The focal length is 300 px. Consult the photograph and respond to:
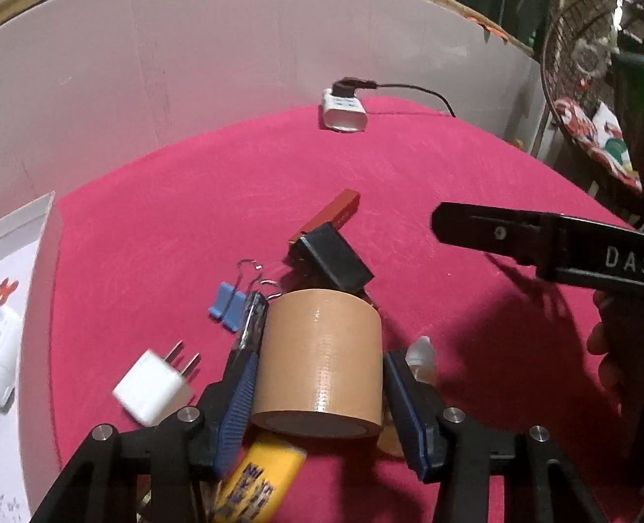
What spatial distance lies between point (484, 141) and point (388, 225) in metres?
0.316

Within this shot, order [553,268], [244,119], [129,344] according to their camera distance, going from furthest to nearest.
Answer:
[244,119] → [129,344] → [553,268]

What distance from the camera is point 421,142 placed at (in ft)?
1.210

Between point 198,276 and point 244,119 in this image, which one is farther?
point 244,119

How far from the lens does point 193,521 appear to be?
1.51 inches

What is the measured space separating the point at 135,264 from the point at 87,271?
0.154 ft

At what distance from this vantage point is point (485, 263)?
21.1cm

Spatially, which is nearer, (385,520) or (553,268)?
(553,268)

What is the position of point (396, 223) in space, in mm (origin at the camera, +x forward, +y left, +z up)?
(236, -60, 31)

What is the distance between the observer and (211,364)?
0.145 metres

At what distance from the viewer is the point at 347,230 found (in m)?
0.226

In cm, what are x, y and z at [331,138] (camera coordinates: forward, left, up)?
(35.1, -1.2, 15.1)

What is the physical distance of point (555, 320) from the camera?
0.572 ft

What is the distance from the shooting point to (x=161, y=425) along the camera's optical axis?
66mm

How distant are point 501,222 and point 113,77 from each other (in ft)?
1.271

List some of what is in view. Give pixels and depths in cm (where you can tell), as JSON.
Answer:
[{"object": "brown tape roll", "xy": [321, 357], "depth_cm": 9.5}, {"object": "white tray", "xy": [46, 225]}, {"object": "white plug", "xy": [154, 392], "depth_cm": 10.6}]

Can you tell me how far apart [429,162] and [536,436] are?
320mm

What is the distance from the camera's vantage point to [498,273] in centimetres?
20.4
